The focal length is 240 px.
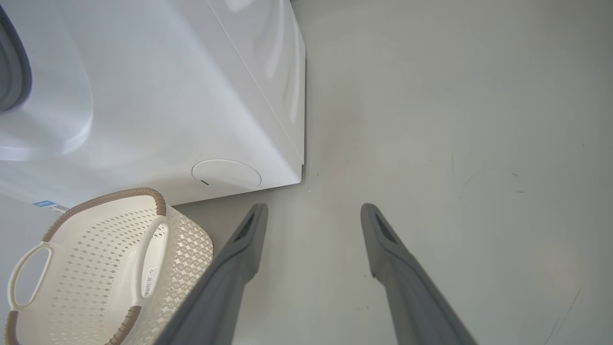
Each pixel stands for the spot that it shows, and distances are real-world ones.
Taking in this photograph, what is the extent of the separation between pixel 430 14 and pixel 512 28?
17.7 cm

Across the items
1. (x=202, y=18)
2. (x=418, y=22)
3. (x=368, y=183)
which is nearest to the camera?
(x=202, y=18)

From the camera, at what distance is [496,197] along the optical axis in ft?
1.01

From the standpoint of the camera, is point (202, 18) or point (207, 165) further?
point (207, 165)

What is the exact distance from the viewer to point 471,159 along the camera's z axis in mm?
343

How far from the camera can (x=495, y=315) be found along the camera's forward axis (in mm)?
249

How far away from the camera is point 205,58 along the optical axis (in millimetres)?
200

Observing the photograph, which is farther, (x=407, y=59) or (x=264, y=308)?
(x=407, y=59)

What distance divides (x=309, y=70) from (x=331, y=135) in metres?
0.23

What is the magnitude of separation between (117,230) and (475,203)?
0.60 metres

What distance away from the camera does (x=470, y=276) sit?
10.81 inches

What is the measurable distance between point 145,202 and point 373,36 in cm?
60.2

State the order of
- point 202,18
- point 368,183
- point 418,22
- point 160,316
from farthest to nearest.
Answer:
point 418,22 → point 368,183 → point 160,316 → point 202,18

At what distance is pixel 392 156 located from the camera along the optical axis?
390 millimetres

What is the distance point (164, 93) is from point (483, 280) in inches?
15.88

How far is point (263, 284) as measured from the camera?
35.3cm

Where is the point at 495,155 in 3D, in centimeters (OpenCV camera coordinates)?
(27.5, -2.2, 33.4)

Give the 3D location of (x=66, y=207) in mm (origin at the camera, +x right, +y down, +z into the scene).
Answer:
(-500, 77, 477)

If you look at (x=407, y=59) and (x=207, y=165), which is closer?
(x=207, y=165)

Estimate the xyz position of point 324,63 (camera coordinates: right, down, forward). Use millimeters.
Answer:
(48, -261, 578)

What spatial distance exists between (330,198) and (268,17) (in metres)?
0.30

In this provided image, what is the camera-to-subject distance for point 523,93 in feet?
1.20

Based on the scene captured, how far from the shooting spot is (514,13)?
0.46 metres
